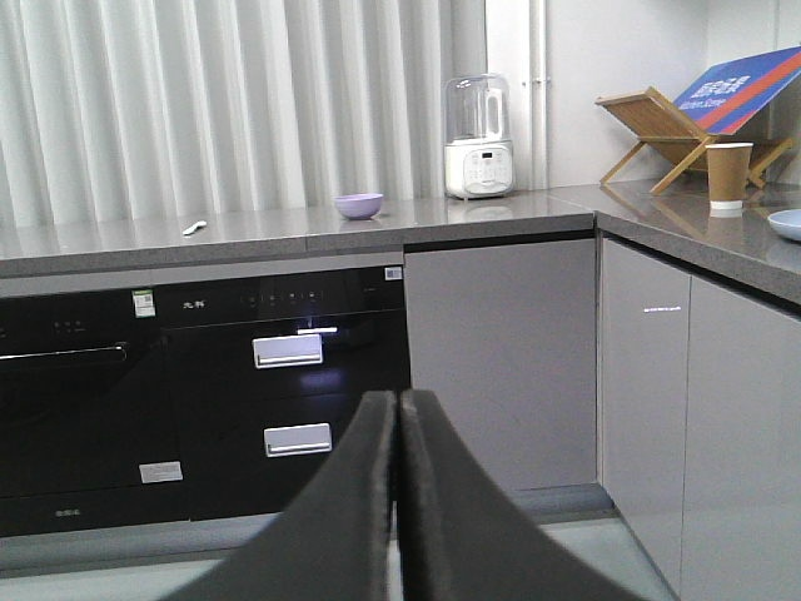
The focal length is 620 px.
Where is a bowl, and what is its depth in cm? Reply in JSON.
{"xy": [354, 205], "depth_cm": 159.6}
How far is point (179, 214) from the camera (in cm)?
204.3
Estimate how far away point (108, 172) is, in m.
2.045
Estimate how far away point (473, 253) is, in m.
1.474
